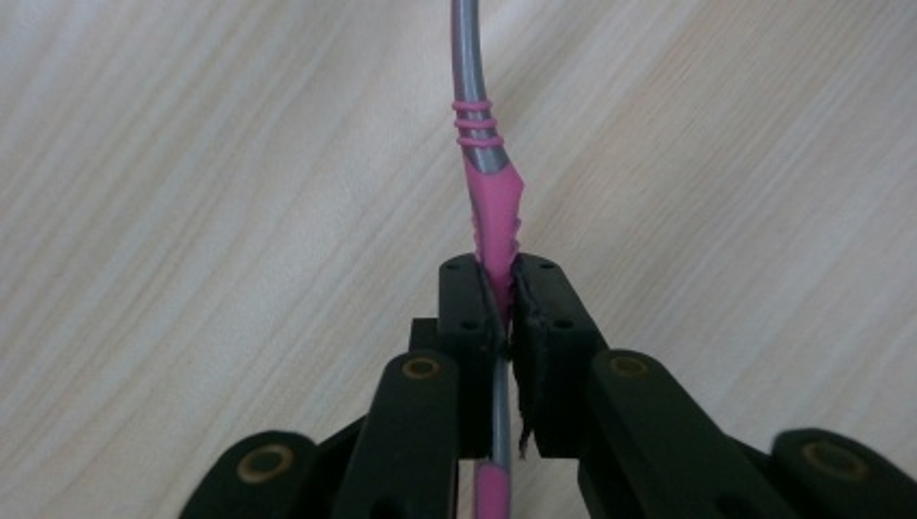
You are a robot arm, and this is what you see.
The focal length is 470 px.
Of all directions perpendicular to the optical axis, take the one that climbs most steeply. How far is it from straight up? 88 deg
